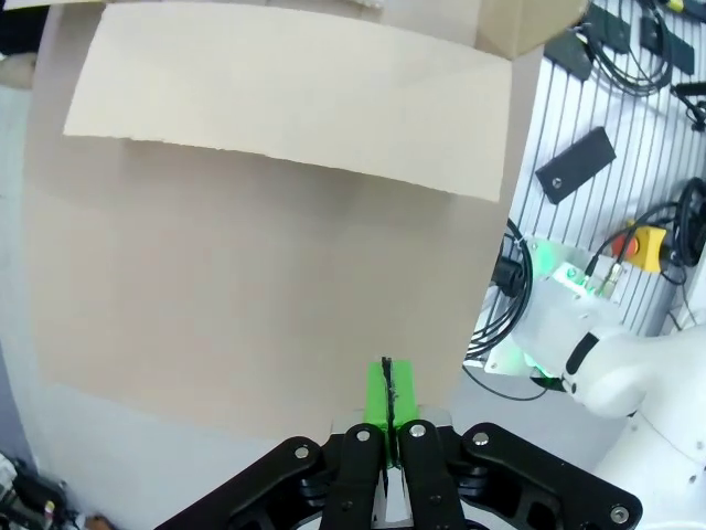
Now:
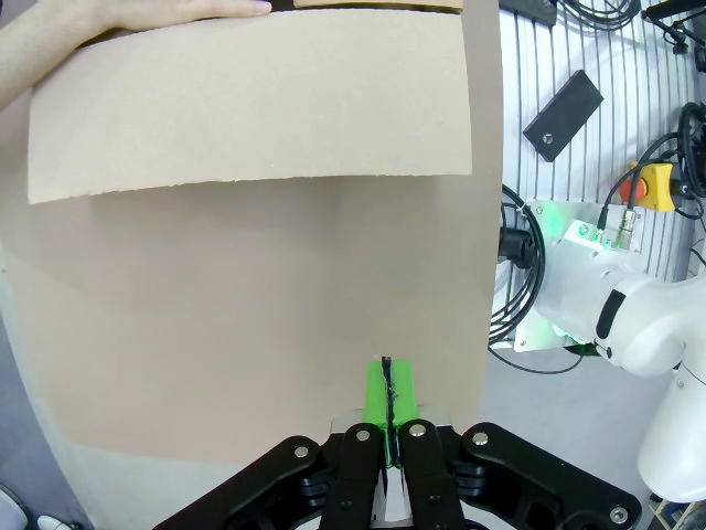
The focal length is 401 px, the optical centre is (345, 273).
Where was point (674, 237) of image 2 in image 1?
[654, 298]
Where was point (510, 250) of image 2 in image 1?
[500, 277]
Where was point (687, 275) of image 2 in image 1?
[660, 334]
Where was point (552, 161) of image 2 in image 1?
[555, 204]
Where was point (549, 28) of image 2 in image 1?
[582, 82]
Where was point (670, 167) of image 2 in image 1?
[664, 232]
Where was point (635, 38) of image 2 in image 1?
[659, 107]
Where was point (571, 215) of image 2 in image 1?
[563, 257]
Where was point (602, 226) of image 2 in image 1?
[590, 273]
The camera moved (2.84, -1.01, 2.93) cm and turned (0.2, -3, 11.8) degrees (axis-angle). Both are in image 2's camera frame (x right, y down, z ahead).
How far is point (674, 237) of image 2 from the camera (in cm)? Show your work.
In image 1: (654, 298)
Lens distortion: too large to triangulate
Estimated depth ~ 59.9 cm
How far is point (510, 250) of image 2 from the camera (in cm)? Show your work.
In image 1: (500, 277)
Lens distortion: too large to triangulate
Estimated depth ~ 53.0 cm
